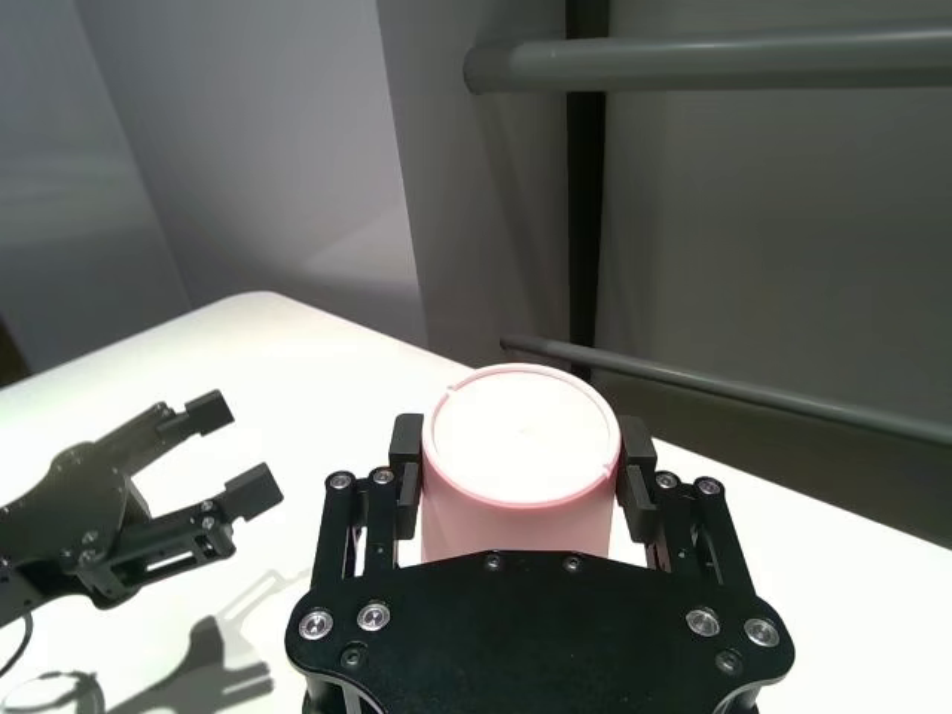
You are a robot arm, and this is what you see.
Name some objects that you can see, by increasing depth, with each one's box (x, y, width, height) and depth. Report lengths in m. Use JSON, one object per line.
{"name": "grey metal rail", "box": [464, 21, 488, 73], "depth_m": 0.427}
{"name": "grey metal rail", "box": [500, 336, 452, 110], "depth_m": 0.607}

